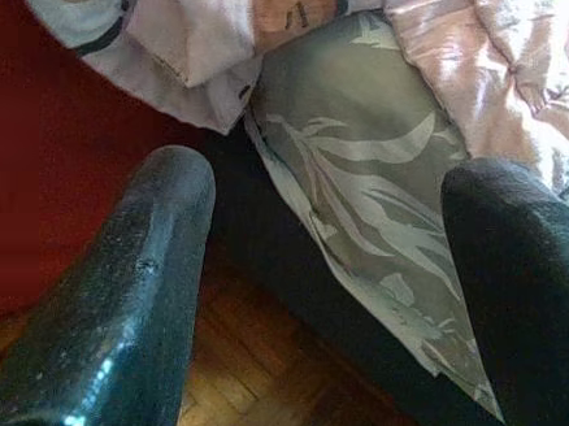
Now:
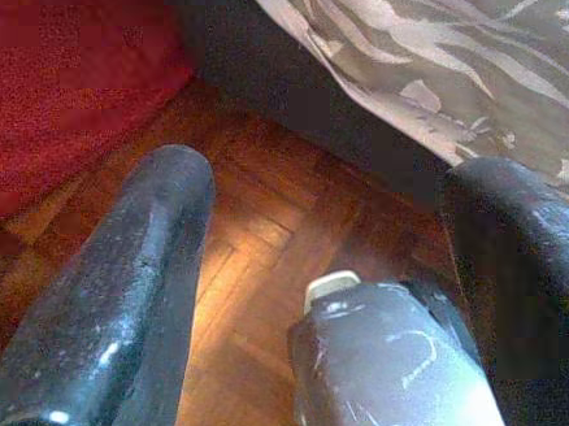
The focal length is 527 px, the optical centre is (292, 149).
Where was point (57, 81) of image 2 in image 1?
[78, 206]
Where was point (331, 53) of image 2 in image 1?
[326, 236]
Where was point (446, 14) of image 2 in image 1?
[427, 224]
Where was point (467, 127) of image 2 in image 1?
[434, 325]
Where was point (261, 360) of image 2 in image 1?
out of view
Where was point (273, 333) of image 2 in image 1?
out of view
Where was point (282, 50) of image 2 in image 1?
[284, 222]
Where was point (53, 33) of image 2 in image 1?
[90, 165]
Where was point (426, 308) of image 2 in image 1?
out of view
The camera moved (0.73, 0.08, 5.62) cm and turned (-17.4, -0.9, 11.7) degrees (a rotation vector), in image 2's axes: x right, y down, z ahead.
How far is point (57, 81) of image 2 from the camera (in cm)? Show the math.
In image 1: (78, 206)
Lens distortion: small
Corrected for the turn = (78, 206) rotated by (17.4, 0.9, -11.7) degrees = (87, 87)
Shift in x = 87 − 57 = 30 px
Pixels from centre = 87 − 292 = -205 px
Depth = (focal length × move right − pixels from centre × move ahead) ÷ shift = (527 × 0.73 − (-205) × 5.62) ÷ 30 = (384.71 − (-1152.1)) ÷ 30 = 1536.81 ÷ 30 = 51.2 cm
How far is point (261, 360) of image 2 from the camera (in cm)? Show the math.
In image 1: out of view, so can't triangulate
Depth ≈ 55.7 cm
